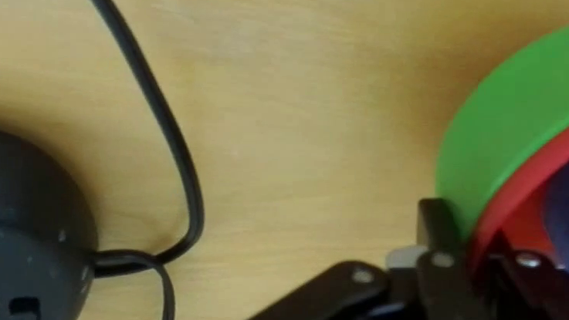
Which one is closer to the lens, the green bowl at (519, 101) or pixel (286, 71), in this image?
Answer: The green bowl at (519, 101).
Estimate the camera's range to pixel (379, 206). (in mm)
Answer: 231 mm.
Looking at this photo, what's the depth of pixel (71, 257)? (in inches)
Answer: 7.3 in.
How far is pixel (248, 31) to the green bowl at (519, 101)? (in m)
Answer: 0.084 m.
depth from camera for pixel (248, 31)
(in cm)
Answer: 17.7 cm.
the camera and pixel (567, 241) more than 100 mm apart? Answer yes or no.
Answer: Yes.
